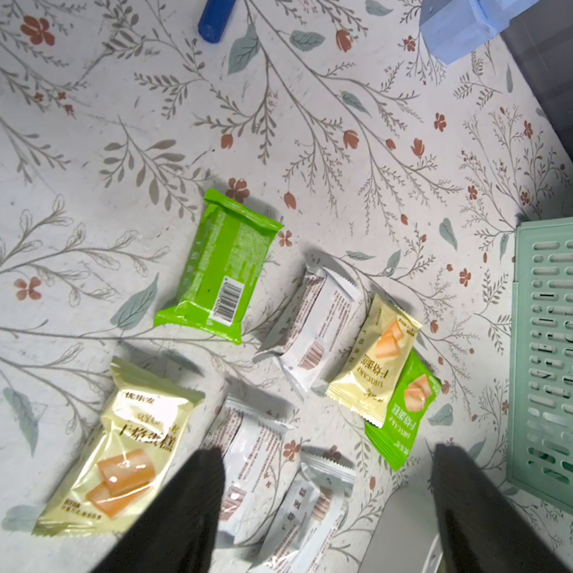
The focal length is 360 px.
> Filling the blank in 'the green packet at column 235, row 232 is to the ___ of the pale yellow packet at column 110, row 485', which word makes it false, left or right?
left
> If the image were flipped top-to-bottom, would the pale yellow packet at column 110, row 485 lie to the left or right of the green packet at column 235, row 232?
left
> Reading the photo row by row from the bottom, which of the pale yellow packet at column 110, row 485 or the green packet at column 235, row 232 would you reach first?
the pale yellow packet
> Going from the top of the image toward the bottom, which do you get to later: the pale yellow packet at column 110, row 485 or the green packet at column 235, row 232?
the pale yellow packet
